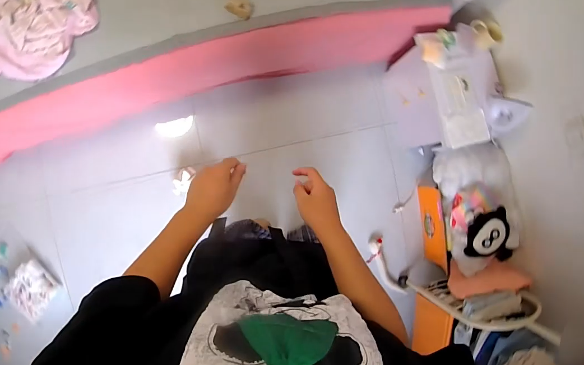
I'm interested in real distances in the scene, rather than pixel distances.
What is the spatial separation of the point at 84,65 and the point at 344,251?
953 millimetres

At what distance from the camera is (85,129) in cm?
129.1

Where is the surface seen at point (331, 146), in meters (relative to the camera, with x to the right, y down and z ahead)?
(0.172, -0.155, 1.487)

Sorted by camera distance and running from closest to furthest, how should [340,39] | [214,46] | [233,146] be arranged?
[214,46] → [340,39] → [233,146]

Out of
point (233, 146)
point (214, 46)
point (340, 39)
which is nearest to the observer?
point (214, 46)

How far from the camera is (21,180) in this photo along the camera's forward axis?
1235 millimetres

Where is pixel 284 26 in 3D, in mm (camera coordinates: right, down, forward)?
(-11, -510, 1050)

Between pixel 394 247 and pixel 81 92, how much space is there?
1.444 meters

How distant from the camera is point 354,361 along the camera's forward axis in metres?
0.252

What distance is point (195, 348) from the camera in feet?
0.799

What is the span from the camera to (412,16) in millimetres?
1095

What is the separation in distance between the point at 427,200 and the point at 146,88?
1248 millimetres

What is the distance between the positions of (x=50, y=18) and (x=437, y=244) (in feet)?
5.555

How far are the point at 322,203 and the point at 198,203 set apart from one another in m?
0.192

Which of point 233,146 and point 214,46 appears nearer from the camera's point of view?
point 214,46

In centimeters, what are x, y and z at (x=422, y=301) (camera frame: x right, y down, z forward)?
(54.4, 48.2, 126.9)

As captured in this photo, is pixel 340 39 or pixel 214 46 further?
pixel 340 39

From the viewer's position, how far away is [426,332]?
3.957 feet

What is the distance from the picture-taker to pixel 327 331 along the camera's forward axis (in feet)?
0.953

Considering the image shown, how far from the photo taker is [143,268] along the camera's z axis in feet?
1.355

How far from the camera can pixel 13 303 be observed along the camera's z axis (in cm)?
121.1

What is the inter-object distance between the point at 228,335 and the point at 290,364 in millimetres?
58
